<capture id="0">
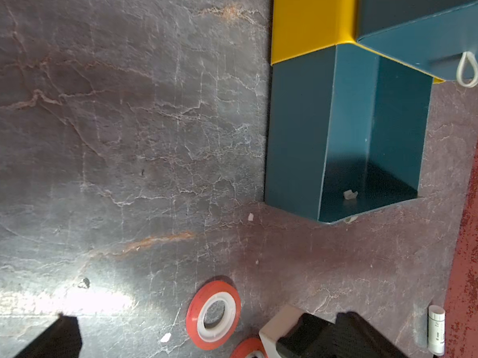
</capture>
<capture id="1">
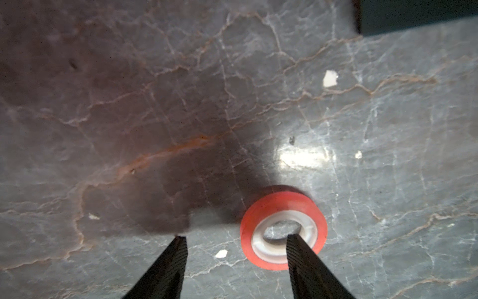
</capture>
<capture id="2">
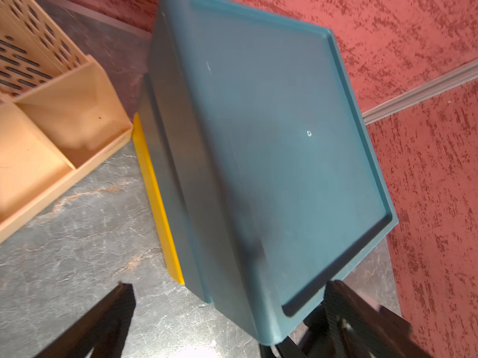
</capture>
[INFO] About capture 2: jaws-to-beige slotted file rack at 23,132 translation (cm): left 22.0, up 3.1, forward 14.9
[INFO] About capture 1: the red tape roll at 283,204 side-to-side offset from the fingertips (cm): right 2.6
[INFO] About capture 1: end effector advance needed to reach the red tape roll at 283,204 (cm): 0.8
